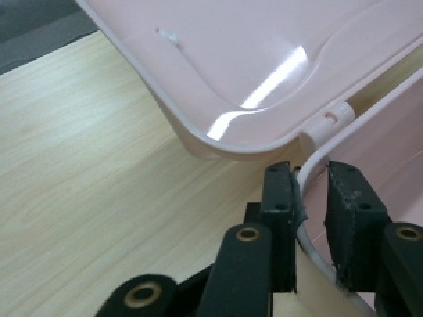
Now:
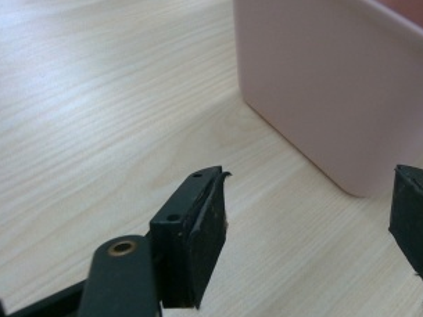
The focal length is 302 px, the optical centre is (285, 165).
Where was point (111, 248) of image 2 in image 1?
on the gripper
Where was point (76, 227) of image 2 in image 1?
out of view
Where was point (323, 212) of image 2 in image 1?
out of view
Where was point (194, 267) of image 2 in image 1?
on the gripper
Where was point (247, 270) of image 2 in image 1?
out of view
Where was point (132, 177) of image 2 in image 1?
out of view
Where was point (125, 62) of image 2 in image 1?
[144, 218]
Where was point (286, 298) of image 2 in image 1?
out of view
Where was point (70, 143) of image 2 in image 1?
out of view
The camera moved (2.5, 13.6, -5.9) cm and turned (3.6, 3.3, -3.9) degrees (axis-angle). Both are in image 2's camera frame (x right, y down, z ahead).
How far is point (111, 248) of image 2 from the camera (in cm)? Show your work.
Same point in image 1: it moves with the camera, so can't triangulate
Depth ~ 6.6 cm
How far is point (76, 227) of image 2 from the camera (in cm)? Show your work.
Same point in image 1: out of view, so can't triangulate
Depth ~ 18.4 cm
